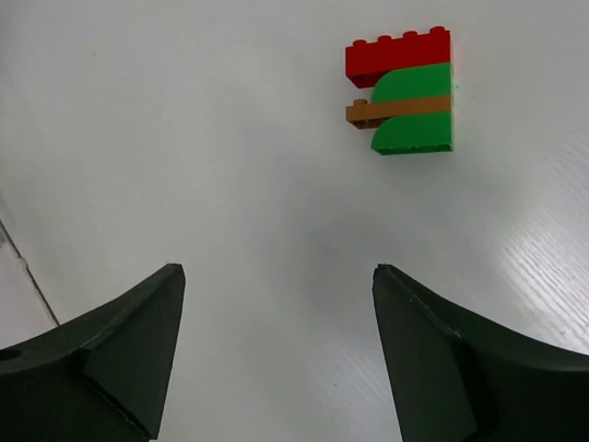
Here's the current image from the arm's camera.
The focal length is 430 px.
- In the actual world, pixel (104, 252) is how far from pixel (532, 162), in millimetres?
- around 353 millimetres
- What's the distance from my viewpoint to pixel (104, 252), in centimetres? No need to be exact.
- around 39 centimetres
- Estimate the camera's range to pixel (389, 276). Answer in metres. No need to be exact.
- around 0.13 metres
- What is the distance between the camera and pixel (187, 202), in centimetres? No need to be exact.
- around 36 centimetres
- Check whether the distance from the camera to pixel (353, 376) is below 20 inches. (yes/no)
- yes
